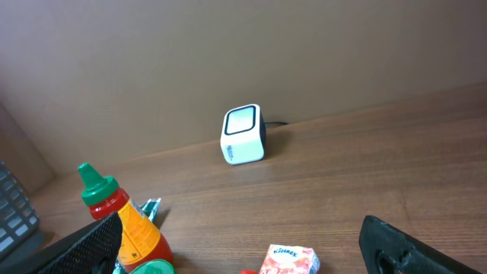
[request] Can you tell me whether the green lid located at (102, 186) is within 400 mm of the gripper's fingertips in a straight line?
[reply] Yep
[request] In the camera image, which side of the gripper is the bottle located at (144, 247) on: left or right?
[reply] left
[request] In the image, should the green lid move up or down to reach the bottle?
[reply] down
